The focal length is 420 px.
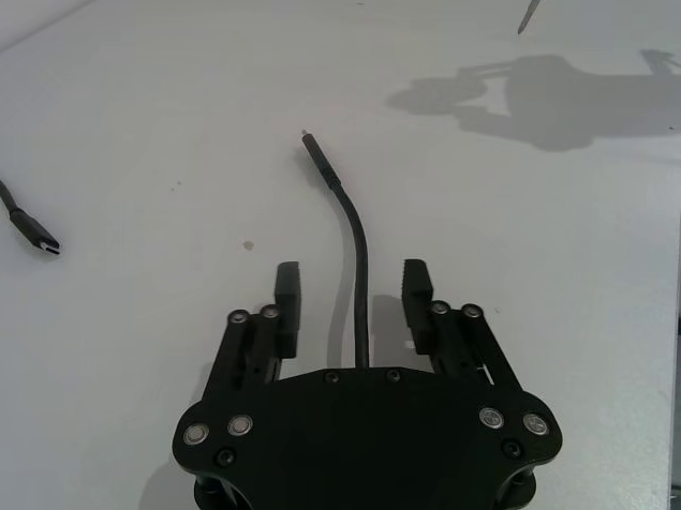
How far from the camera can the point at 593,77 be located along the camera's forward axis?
0.267 meters

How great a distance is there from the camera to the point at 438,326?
0.143 meters

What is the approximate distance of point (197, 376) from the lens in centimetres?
16.9

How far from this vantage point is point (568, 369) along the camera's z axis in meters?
0.156

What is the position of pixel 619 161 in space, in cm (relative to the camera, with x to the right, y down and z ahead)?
(14.5, -4.9, 21.8)

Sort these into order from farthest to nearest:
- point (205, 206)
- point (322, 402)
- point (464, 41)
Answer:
point (464, 41)
point (205, 206)
point (322, 402)

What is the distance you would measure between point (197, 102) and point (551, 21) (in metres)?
0.270

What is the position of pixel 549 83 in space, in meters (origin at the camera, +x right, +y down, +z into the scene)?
(0.134, -0.110, 0.269)

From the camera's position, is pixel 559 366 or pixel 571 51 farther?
pixel 571 51

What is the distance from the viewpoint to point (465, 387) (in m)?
0.109

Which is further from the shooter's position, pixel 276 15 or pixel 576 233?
pixel 276 15

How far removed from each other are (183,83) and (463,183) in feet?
0.732

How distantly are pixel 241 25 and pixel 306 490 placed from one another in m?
0.385

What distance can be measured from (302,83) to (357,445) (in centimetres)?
26.4

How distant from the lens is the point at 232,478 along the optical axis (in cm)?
8.9

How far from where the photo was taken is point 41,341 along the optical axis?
18.8 cm

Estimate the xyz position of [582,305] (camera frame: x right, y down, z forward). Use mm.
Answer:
(99, 21, 171)

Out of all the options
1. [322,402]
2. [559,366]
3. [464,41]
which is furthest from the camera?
[464,41]

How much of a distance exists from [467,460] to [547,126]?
0.213m

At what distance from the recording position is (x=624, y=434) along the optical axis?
0.463ft

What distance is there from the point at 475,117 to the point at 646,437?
7.35 inches

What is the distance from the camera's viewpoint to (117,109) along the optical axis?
29.8 cm
